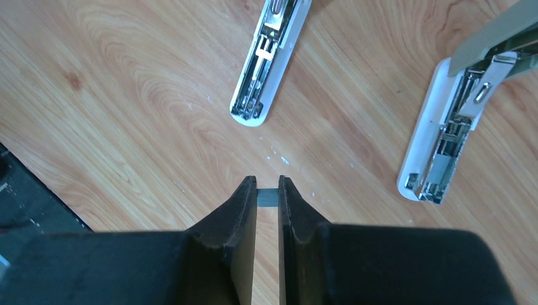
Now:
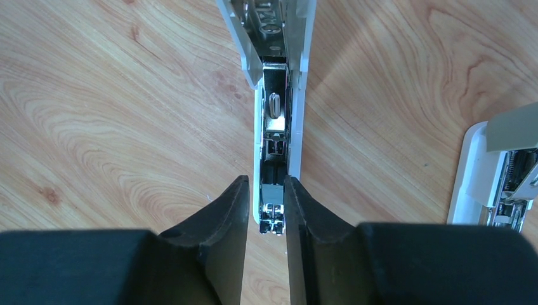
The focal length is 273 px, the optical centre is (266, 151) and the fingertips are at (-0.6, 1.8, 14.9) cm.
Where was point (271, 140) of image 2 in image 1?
[265, 37]
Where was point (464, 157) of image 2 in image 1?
[431, 87]
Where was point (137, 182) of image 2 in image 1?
[150, 77]
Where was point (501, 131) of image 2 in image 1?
[460, 55]
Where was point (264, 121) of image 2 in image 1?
[264, 20]
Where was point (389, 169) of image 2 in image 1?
[366, 92]
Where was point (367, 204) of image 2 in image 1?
[342, 120]
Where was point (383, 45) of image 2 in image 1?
out of view
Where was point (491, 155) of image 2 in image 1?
[449, 79]
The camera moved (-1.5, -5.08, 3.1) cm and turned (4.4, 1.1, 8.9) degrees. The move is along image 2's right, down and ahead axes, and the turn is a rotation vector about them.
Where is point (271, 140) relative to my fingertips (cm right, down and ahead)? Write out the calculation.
Match in image 1: (265, 37)
Lens distortion: small
With the camera's turn undone = (265, 37) rotated by (-4.4, -1.1, -8.9) degrees = (244, 63)
Parallax in y = 63 - 140 = -77 px
Pixels from centre = 63 - 151 = -88 px
Depth = (focal length * move down - pixels from centre * move ahead) / parallax = (273 * (-5.08) - (-88) * 3.1) / (-77) = (-1386.84 - (-272.8)) / (-77) = -1114.04 / (-77) = 14.5 cm
Right of the camera = (x - centre x) * depth / focal length = (271 - 266) * 14.5 / 273 = 0.3 cm
Down from the camera = (y - centre y) * depth / focal length = (140 - 151) * 14.5 / 273 = -0.6 cm
Offset = (right, down, depth) - fingertips = (0.3, -0.6, 14.5) - (-0.6, 1.8, 14.9) = (0.9, -2.4, -0.4) cm
Is that point where the fingertips would close? no
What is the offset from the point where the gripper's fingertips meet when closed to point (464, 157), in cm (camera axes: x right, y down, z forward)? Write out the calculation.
Match in image 1: (431, 87)
Lens distortion: small
With the camera's turn undone = (431, 87) rotated by (-4.4, -1.1, -8.9) degrees = (411, 86)
Parallax in y = 86 - 157 = -71 px
Pixels from centre = 86 - 151 = -65 px
Depth = (focal length * move down - pixels from centre * move ahead) / parallax = (273 * (-5.08) - (-65) * 3.1) / (-71) = (-1386.84 - (-201.5)) / (-71) = -1185.34 / (-71) = 16.7 cm
Right of the camera = (x - centre x) * depth / focal length = (464 - 266) * 16.7 / 273 = 12.1 cm
Down from the camera = (y - centre y) * depth / focal length = (157 - 151) * 16.7 / 273 = 0.4 cm
Offset = (right, down, depth) - fingertips = (12.1, 0.4, 16.7) - (-0.6, 1.8, 14.9) = (12.7, -1.4, 1.8) cm
Is that point where the fingertips would close? no
